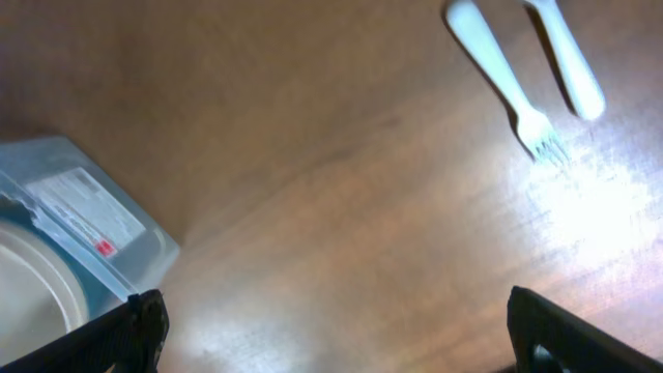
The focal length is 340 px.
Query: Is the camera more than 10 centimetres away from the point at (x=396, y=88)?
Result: yes
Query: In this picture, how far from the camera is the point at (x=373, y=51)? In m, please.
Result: I'd estimate 0.275 metres.
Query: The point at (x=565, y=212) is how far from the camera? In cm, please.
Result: That's 31.2 centimetres.
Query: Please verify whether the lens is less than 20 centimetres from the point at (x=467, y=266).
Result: no
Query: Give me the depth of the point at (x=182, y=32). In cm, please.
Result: 28.2 centimetres.
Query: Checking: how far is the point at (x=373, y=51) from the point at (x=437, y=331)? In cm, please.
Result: I'd say 30.1 centimetres.
